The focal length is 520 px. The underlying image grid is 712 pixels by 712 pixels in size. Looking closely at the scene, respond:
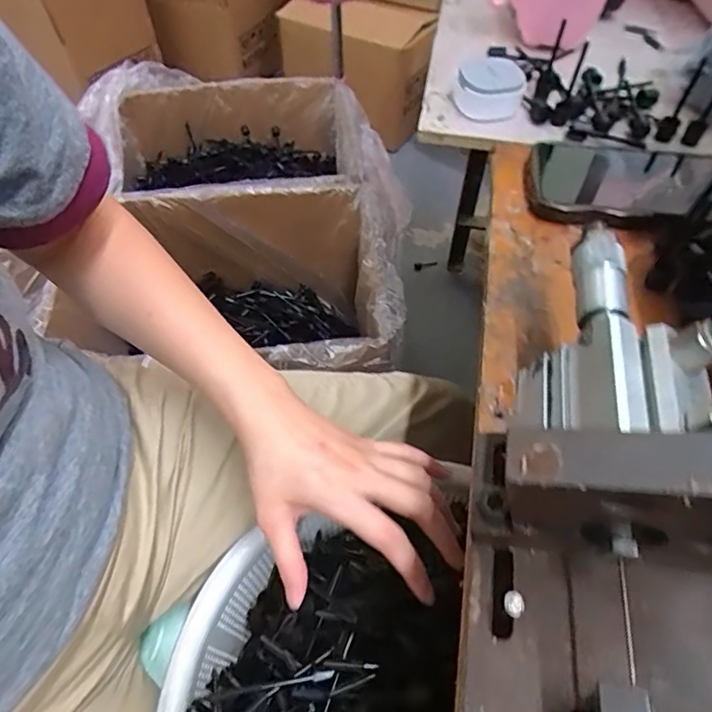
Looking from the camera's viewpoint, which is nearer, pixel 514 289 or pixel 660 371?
pixel 660 371

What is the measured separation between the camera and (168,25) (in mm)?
1496

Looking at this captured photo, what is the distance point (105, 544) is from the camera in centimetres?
31.6

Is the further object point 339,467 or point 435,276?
point 435,276

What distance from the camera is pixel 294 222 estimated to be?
81.3 centimetres

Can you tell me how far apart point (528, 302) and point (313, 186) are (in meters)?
0.55

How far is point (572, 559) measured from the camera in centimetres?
20.3

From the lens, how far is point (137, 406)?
1.293ft

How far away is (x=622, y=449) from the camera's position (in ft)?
0.52

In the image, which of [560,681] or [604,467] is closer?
[604,467]

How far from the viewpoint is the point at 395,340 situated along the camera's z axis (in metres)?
0.62

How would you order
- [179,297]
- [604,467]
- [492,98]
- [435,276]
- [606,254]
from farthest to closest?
[435,276] > [492,98] > [179,297] > [606,254] > [604,467]

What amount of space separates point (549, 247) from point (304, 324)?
1.997 ft

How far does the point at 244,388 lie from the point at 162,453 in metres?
0.10

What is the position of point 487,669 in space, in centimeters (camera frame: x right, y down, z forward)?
(4.9, 11.6, 19.2)

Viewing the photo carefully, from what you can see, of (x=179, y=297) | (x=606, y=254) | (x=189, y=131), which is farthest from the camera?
(x=189, y=131)

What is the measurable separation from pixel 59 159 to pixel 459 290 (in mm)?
1074

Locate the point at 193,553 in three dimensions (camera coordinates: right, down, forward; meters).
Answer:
(-0.124, 0.151, 0.396)

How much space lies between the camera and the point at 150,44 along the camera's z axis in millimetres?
1560

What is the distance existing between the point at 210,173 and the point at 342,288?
351 millimetres

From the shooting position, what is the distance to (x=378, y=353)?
0.62 m

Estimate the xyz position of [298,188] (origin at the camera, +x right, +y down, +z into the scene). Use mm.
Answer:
(-87, -254, 784)

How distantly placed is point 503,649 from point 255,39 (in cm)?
191.9
